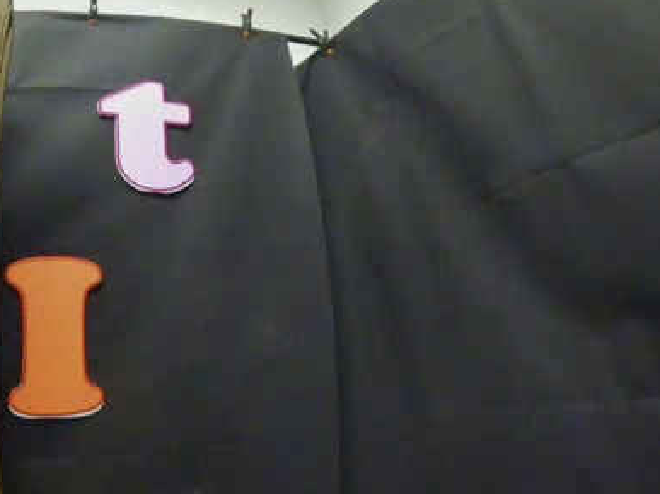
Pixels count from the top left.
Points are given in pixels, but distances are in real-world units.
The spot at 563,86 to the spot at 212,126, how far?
73.0 centimetres

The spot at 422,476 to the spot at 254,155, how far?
80.6 centimetres

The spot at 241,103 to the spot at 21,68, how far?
49.7 centimetres

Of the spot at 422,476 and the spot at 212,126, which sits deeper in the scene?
the spot at 212,126

